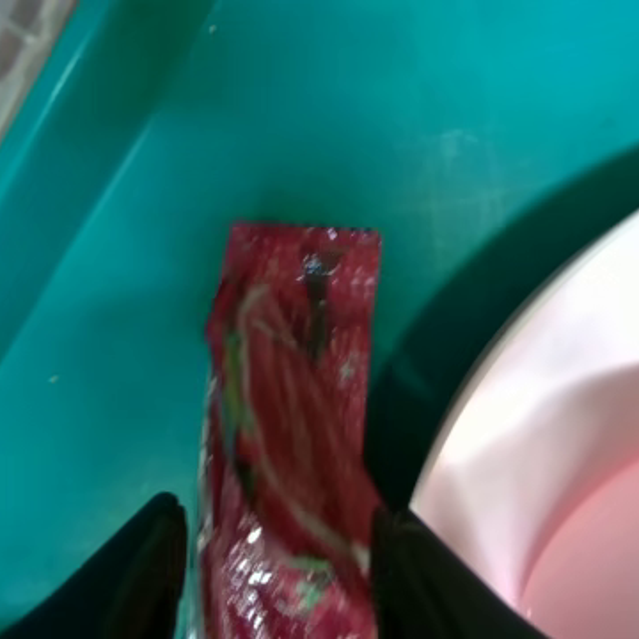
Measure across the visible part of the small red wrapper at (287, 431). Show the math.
Real size ≈ 2.9 cm
Endpoints: (206, 430), (362, 433)
Size in pixels = √((362 - 206)² + (433 - 430)²) = 156 px
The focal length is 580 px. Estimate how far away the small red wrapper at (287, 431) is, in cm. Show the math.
Distance from the camera = focal length × real size / size in pixels = 580 × 2.9 / 156 = 10.8 cm
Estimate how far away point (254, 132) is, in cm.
11.3
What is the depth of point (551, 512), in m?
0.116
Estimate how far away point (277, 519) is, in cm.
10.0
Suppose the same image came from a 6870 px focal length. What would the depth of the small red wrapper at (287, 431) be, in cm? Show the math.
Distance from the camera = focal length × real size / size in pixels = 6870 × 2.9 / 156 = 127.7 cm
